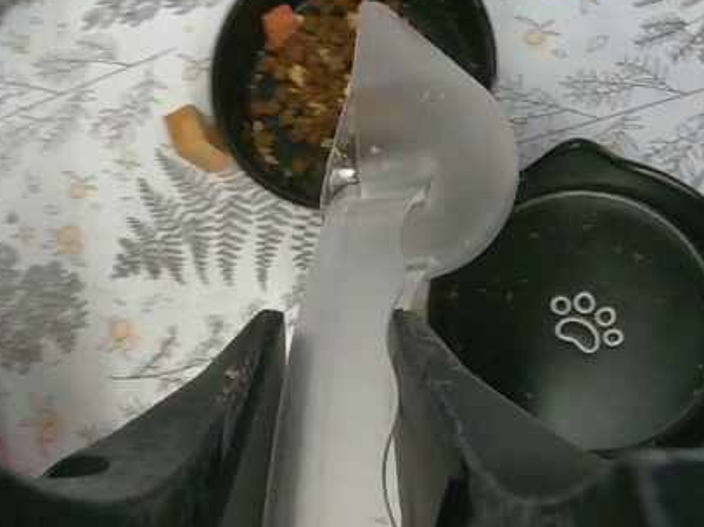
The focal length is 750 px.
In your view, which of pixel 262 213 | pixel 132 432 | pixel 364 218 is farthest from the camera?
pixel 262 213

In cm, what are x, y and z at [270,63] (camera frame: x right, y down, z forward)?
(-3.9, -9.6, 35.4)

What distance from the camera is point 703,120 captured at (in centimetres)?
34.5

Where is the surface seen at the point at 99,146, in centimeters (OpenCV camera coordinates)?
(-13.7, -6.4, 40.0)

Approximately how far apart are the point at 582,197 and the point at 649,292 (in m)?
0.05

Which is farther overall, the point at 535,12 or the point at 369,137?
the point at 535,12

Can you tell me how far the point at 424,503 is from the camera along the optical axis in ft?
0.30

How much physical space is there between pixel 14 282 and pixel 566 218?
286 mm

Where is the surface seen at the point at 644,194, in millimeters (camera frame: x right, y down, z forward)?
(121, -29, 311)

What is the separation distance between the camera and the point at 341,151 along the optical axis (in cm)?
17.4

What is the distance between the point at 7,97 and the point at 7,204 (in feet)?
0.20

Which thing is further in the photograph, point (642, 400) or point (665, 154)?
point (665, 154)

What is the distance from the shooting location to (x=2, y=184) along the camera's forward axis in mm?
408

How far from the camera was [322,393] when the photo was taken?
5.38 inches

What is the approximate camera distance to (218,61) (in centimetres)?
33.2

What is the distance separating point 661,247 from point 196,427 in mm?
275

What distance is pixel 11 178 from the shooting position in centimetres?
40.7

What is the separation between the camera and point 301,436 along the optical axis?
0.13m

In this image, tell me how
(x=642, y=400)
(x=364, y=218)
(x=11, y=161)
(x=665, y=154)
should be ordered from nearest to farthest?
(x=364, y=218) < (x=642, y=400) < (x=665, y=154) < (x=11, y=161)

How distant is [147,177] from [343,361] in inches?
11.02

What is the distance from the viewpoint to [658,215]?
318mm

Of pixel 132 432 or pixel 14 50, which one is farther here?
pixel 14 50

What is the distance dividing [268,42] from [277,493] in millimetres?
271
